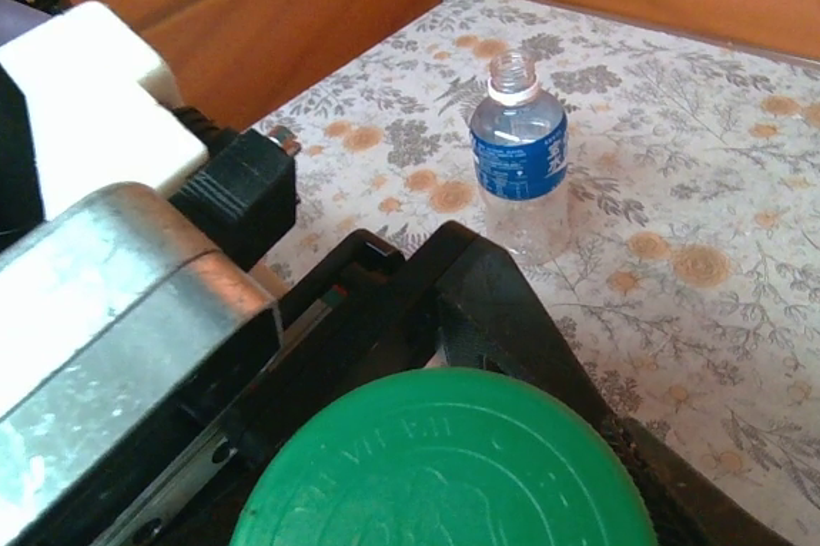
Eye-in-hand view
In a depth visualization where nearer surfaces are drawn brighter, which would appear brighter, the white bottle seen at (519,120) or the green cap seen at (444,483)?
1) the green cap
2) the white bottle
1
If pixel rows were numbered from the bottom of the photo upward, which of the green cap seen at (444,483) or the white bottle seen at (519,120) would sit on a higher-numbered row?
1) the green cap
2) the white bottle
2
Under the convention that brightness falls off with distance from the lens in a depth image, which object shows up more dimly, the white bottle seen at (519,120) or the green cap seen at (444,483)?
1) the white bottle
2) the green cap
1
